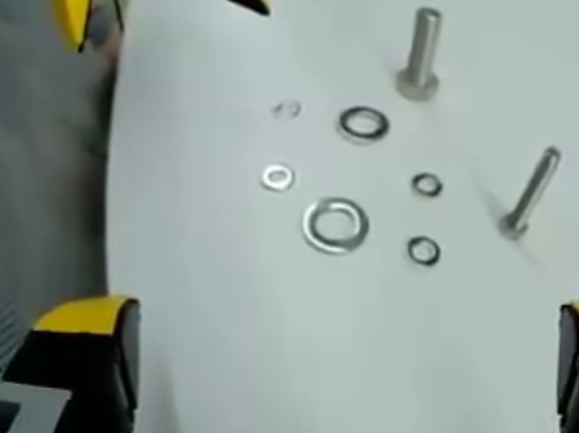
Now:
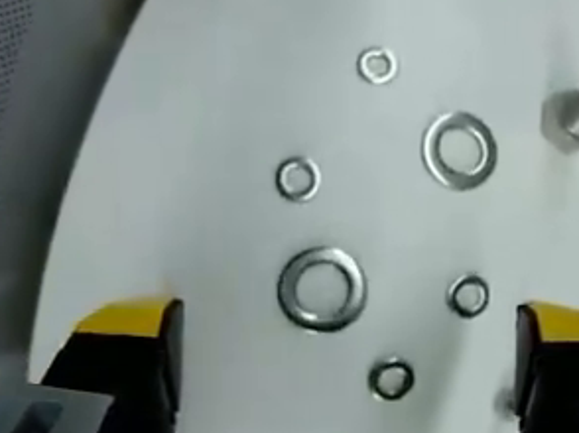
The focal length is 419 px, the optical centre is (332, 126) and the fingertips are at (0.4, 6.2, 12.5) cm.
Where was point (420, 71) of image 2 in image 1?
[314, 101]
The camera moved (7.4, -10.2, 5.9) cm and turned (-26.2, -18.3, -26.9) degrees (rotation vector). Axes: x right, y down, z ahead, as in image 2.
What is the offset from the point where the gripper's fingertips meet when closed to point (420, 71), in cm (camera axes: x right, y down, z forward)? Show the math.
Same point in image 1: (314, 101)
Lens distortion: small
With the camera's turn undone = (314, 101) rotated by (26.2, 18.3, 26.9) degrees = (524, -83)
Disparity in y = -83 − 71 = -154 px
Pixels from centre = -83 − 126 = -209 px
Depth = (focal length × move down − pixels from centre × move ahead) / disparity = (419 × (-10.2) − (-209) × 5.9) / (-154) = (-4273.8 − (-1233.1)) / (-154) = -3040.7 / (-154) = 19.7 cm
Right of the camera = (x − centre x) × depth / focal length = (420 − 332) × 19.7 / 419 = 4.1 cm
Down from the camera = (y − centre y) × depth / focal length = (71 − 126) × 19.7 / 419 = -2.6 cm
From the fingertips = (right, down, depth) − fingertips = (4.1, -2.6, 19.7) − (0.4, 6.2, 12.5) = (3.7, -8.8, 7.2) cm
Between the fingers? no
